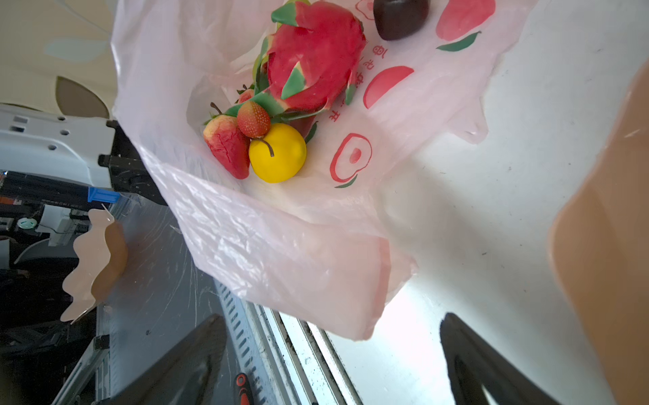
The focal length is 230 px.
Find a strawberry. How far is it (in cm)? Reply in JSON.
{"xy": [253, 118], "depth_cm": 24.2}
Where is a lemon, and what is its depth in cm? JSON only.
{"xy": [278, 152], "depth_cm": 25.9}
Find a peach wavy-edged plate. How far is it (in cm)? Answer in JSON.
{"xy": [100, 246], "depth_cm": 53.6}
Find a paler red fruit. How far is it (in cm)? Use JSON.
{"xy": [228, 144], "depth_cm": 25.8}
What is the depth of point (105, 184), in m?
0.261
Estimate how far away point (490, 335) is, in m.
0.166
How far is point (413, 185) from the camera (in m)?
0.217
